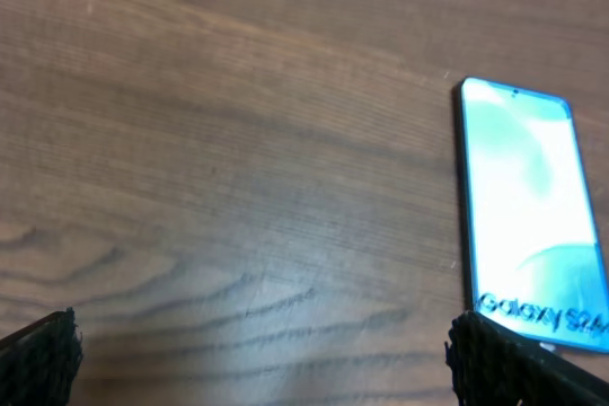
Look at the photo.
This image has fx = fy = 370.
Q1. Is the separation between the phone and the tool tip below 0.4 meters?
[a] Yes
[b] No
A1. [a] Yes

